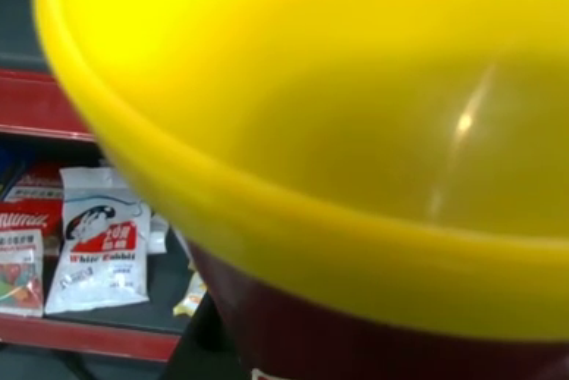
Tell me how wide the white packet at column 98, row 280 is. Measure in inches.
4.5 in
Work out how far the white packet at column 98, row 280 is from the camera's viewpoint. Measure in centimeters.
65.9 cm
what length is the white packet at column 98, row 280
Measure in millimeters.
209 mm
